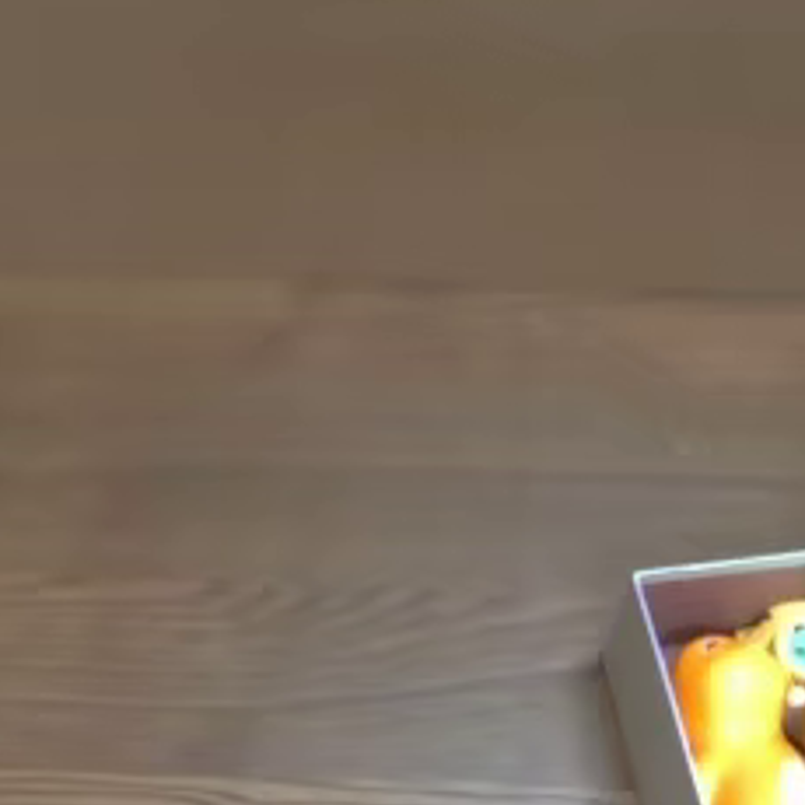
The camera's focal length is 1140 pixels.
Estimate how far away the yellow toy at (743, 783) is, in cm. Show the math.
Real size ≈ 5.0 cm
Edges: (703, 798), (802, 762)
Size in the image = √((802 − 703)² + (798 − 762)²) = 105 px
Distance from the camera = focal length × real size / size in the image = 1140 × 5.0 / 105 = 54.3 cm
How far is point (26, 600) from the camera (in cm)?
66.5
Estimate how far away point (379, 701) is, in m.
0.636
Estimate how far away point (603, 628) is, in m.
0.665
